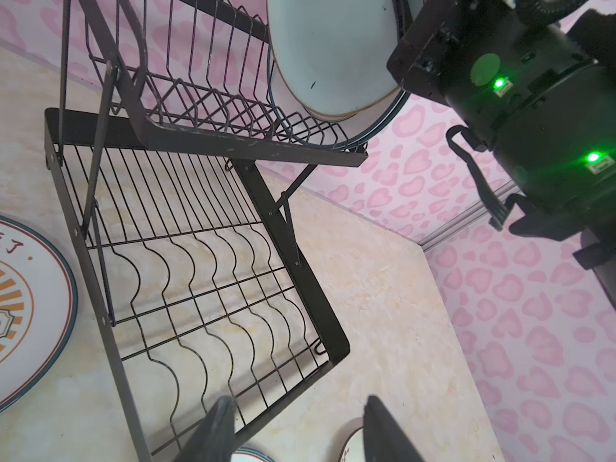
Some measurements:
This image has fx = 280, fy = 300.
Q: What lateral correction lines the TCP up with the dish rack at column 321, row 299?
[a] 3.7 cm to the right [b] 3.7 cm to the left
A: a
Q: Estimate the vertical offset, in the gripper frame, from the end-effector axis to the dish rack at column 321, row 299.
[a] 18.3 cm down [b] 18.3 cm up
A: a
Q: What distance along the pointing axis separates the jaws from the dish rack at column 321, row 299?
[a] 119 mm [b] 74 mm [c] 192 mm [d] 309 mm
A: d
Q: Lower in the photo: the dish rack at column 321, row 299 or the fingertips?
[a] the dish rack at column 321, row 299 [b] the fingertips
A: b
